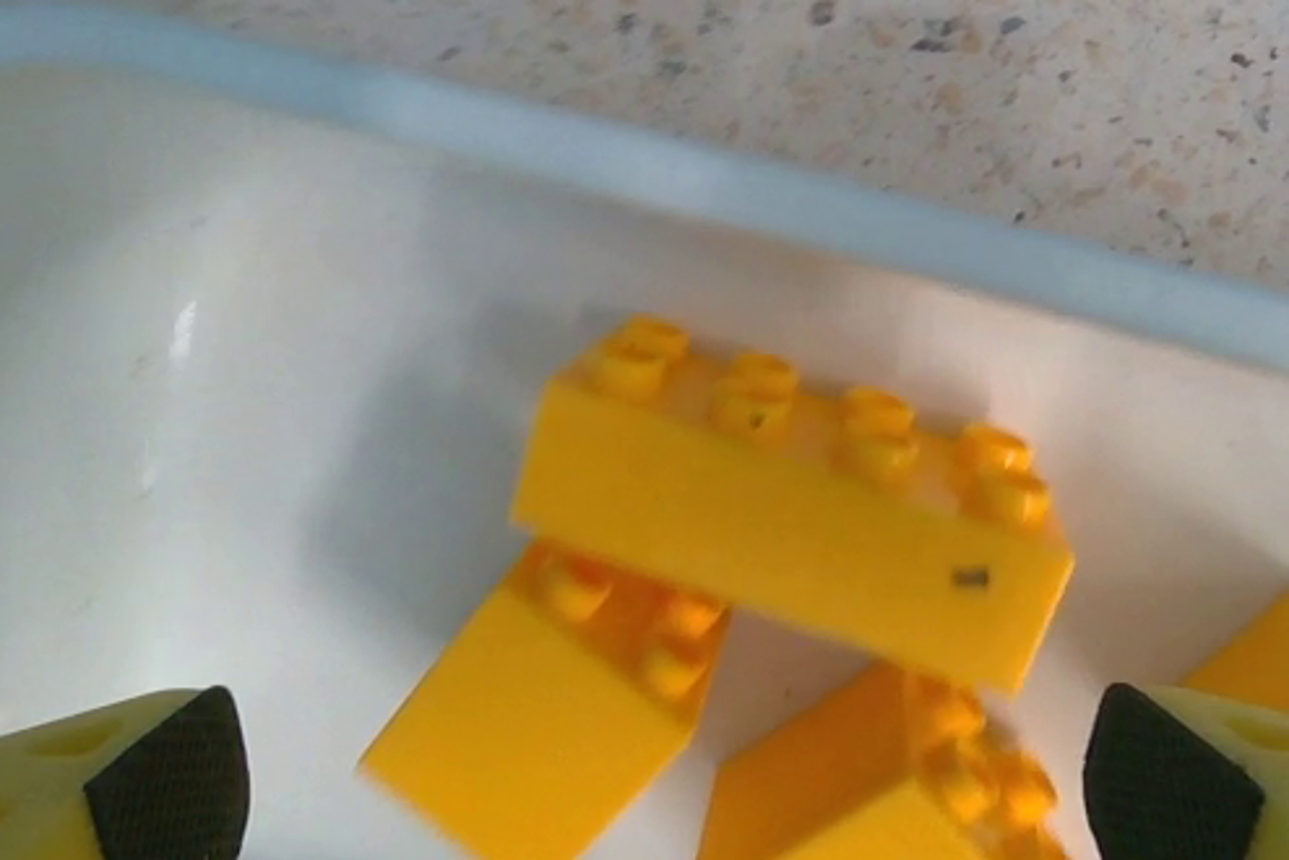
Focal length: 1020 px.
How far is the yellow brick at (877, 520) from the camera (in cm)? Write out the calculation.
Physical size ~ 6.3 cm
Opposite edges: (543, 405), (1062, 585)
Apparent size = sqrt((1062 - 543)**2 + (585 - 405)**2) = 549 px
Distance = focal length * physical size / apparent size = 1020 * 6.3 / 549 = 11.7 cm
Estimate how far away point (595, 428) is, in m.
0.121
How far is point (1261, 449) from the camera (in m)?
0.135
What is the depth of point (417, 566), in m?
0.167
